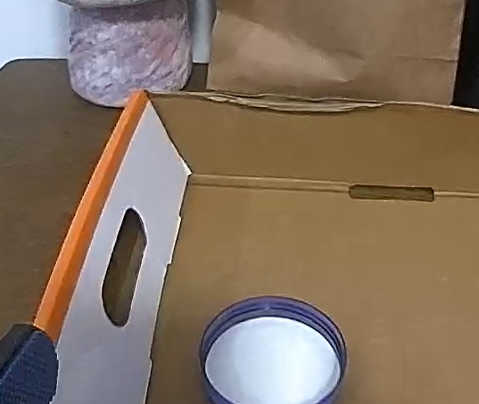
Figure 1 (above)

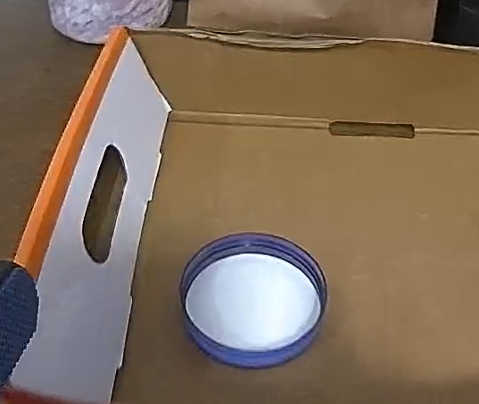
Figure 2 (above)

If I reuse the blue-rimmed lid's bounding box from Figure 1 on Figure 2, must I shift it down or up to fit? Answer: Up.
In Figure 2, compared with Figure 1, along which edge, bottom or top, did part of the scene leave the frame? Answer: Top.
